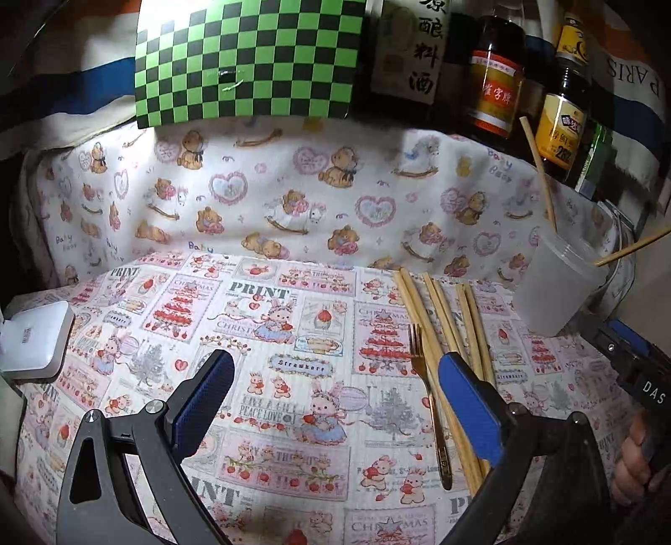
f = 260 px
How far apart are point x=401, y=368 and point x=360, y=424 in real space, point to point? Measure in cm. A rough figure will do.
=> 6 cm.
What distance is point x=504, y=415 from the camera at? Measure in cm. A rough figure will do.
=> 6 cm.
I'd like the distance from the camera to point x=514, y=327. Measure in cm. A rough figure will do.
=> 22 cm.
